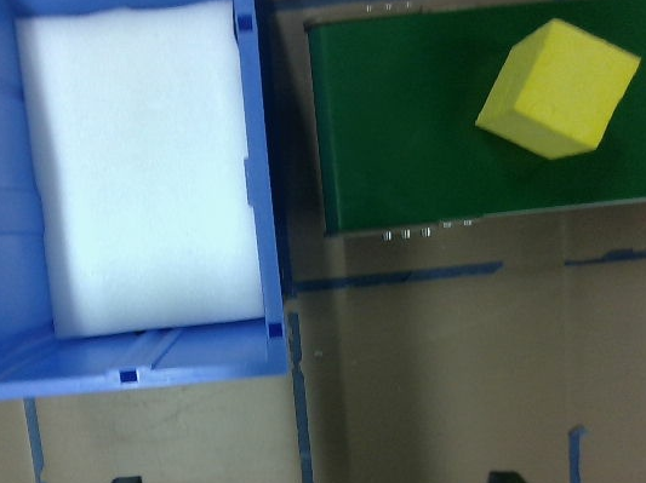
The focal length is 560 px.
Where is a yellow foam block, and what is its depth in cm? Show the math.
Pixel: (564, 79)
Opposite edges: (504, 64), (610, 117)
Span in pixels = sqrt((610 - 504)^2 + (117 - 64)^2) = 119 px
Real span: about 7.6 cm
Distance = focal length * real span / span in pixels = 560 * 7.6 / 119 = 35.8 cm
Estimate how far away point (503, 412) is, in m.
0.504
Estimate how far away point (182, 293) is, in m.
0.454
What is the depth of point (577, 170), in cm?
39.9
